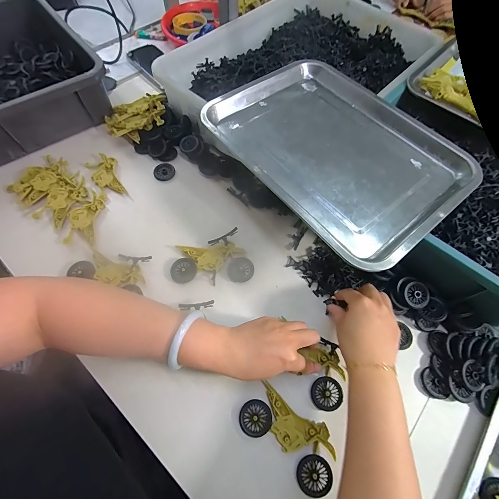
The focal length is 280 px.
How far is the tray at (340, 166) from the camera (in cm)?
41.0
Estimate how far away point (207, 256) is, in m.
0.413
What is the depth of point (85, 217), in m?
0.443
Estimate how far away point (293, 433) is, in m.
0.321
